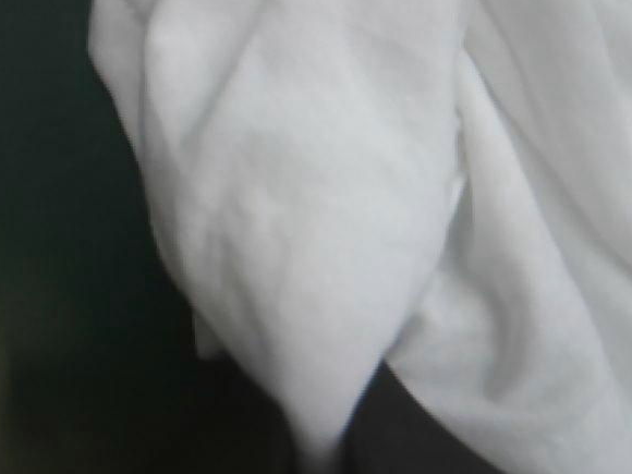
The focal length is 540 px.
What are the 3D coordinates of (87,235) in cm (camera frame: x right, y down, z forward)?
(-4.9, 0.0, 11.7)

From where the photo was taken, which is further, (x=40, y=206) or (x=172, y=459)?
(x=40, y=206)

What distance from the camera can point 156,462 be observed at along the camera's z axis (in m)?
0.068

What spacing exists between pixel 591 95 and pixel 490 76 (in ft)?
0.088

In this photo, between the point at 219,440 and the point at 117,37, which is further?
the point at 117,37

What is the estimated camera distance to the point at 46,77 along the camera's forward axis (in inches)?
4.48

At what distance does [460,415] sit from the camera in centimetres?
12.6

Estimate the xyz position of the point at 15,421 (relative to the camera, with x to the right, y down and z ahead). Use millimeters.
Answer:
(-63, 39, 116)

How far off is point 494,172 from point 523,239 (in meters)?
0.018

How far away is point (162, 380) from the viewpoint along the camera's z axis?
12.1 centimetres

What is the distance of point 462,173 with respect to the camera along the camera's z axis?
135 mm

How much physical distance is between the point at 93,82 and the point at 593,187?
12.7 centimetres

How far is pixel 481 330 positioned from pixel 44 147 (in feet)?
0.355

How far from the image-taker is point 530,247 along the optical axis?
135mm

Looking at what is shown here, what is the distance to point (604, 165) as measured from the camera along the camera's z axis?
14.3 centimetres

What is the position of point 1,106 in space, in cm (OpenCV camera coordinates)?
(-6.6, -2.7, 11.2)

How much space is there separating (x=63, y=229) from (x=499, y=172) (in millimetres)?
103

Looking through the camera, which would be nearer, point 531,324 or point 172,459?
point 172,459

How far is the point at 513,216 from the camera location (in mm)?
135

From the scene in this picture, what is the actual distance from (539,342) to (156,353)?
0.090 meters

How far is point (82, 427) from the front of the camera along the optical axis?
119 mm
